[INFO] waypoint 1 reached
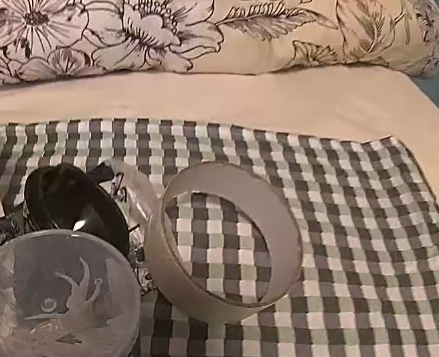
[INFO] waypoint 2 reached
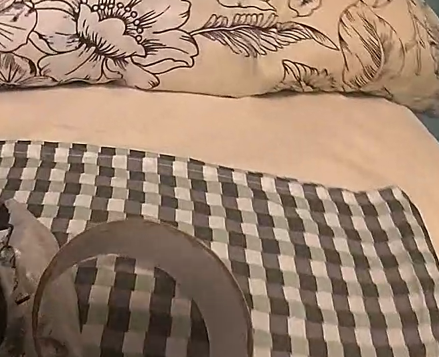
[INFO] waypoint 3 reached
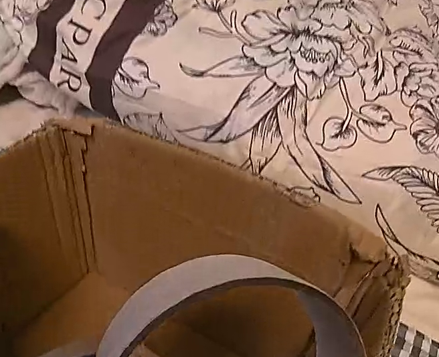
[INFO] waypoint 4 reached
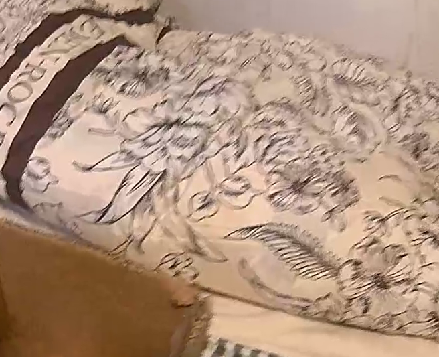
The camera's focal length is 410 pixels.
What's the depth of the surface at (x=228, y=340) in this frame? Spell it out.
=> Forty-two centimetres
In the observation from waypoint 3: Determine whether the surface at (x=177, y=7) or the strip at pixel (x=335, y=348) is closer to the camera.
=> The strip at pixel (x=335, y=348)
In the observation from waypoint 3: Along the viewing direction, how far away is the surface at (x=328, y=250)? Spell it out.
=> Twenty-one centimetres
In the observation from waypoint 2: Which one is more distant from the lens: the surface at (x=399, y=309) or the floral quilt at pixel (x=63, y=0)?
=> The floral quilt at pixel (x=63, y=0)
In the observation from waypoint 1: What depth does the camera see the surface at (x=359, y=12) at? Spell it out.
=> Forty-five centimetres
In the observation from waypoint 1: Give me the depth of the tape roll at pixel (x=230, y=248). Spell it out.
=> Twenty-five centimetres
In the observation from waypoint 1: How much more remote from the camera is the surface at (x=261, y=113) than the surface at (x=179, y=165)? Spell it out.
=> Eight centimetres
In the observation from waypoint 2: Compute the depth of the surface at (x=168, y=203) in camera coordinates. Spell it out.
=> Twenty-four centimetres
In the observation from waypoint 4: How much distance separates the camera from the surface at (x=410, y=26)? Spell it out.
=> Ninety-eight centimetres
